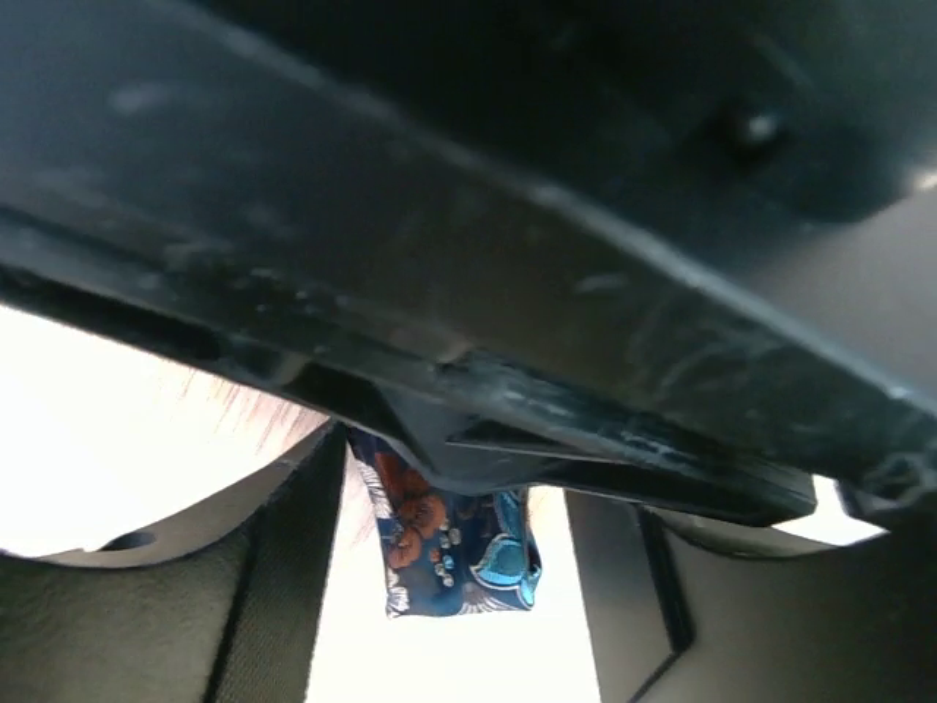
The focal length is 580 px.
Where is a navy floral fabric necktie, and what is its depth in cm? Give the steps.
Position in the image: (460, 552)
Opposite edges: (378, 531), (526, 500)
Apparent size = sqrt((526 - 378)**2 + (531 - 500)**2) = 151 px
Actual size ~ 3.5 cm
Depth = focal length * actual size / apparent size = 580 * 3.5 / 151 = 13.4 cm
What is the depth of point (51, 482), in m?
0.156
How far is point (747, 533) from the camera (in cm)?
7.1
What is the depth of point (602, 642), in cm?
9.7
